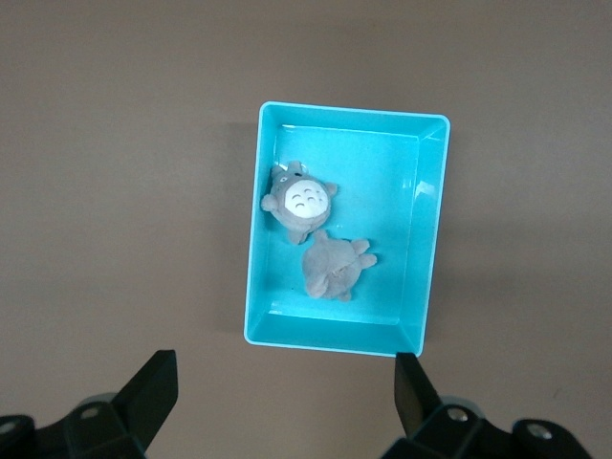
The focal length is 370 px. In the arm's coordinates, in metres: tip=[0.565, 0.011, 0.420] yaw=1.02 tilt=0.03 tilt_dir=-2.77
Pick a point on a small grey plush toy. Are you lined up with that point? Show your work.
Small grey plush toy: pixel (335, 262)
Going straight down, the gripper lands at: (309, 259)
Error right in the image ≈ 0.037 m
Error up in the image ≈ -0.003 m
Image right, in the arm's axes = (cos(yaw), sin(yaw)) = (cos(1.02), sin(1.02)) = (0.523, 0.852)
Image up, in the arm's axes = (-sin(yaw), cos(yaw)) = (-0.852, 0.523)
Move = error right · image right + error up · image up = 0.037 · (0.523, 0.852) + (-0.003) · (-0.852, 0.523) = (0.022, 0.030) m
New position = tip + move = (0.565, 0.011) + (0.022, 0.030) = (0.587, 0.041) m
Length of the move = √(0.022² + 0.030²) = 0.037 m
Lined up (within 0.02 m)? 0.037 ≥ 0.02, so no
